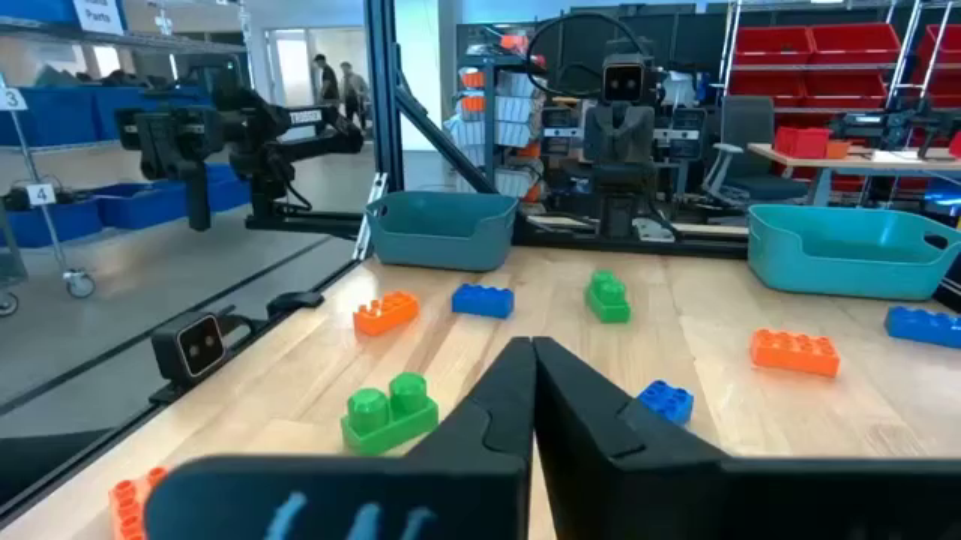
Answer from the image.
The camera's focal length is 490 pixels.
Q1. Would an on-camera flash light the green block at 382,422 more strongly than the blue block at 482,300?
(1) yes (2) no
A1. 1

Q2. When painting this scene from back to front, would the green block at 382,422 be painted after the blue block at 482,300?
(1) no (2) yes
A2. 2

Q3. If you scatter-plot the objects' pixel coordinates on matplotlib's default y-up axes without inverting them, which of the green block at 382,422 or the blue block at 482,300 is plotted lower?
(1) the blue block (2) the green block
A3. 1

